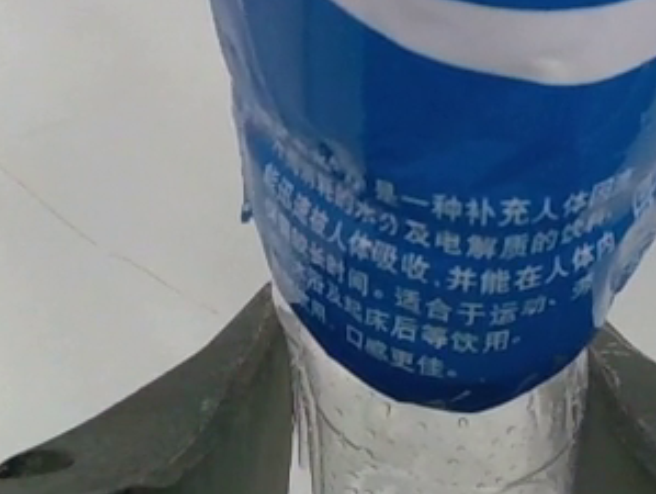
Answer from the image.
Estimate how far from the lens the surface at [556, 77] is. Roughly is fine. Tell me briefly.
I'd estimate 7 cm.

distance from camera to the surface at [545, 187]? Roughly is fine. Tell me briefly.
The surface at [545, 187] sits about 8 cm away.

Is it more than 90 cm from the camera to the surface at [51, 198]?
no

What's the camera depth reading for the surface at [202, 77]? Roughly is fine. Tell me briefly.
It's roughly 38 cm from the lens.

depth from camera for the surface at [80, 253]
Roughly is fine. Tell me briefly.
It's roughly 39 cm from the lens.

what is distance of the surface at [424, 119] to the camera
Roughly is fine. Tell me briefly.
Somewhere near 7 cm.

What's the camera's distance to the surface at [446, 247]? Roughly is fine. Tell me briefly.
The surface at [446, 247] sits about 8 cm away.

